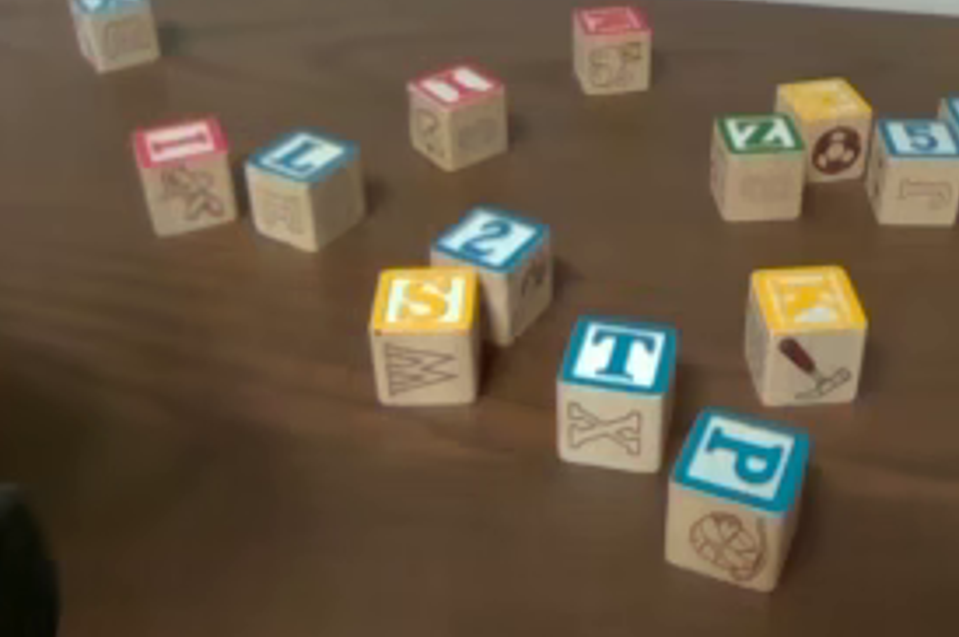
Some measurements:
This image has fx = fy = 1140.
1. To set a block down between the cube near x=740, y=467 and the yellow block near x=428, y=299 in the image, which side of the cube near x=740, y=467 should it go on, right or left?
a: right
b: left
b
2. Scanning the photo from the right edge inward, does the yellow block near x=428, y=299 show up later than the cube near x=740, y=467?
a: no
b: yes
b
